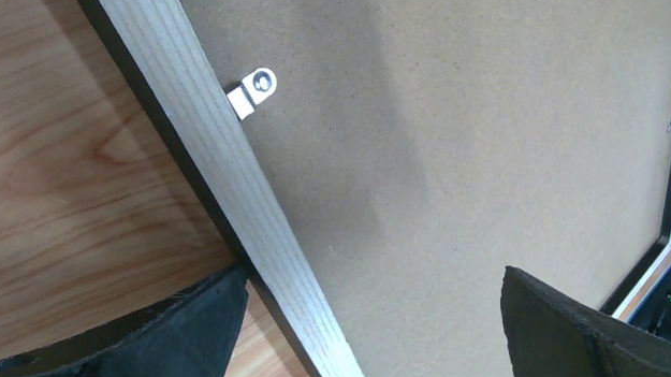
sideways offset of the plain brown fibreboard backing board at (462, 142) from fingertips: 4 centimetres to the right
the small metal clip at (257, 87) forward separation from fingertips along the tool axis: 3 centimetres
the small metal clip at (257, 87) side-to-side offset from the fingertips: 3 centimetres to the left
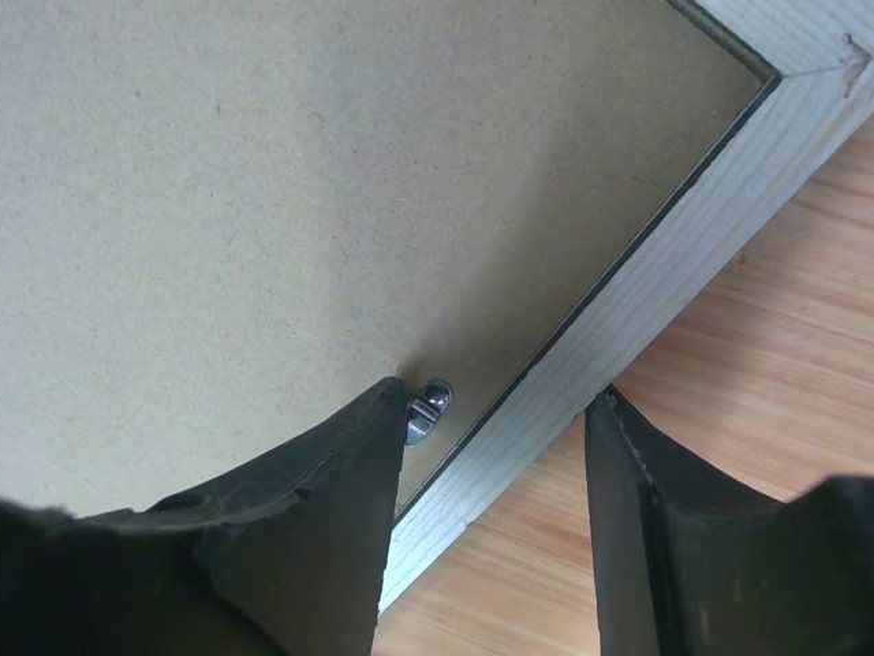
sideways offset of the plain brown fibreboard backing board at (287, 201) from fingertips: 5 centimetres to the left
the plain brown fibreboard backing board forward separation from fingertips along the tool axis: 3 centimetres
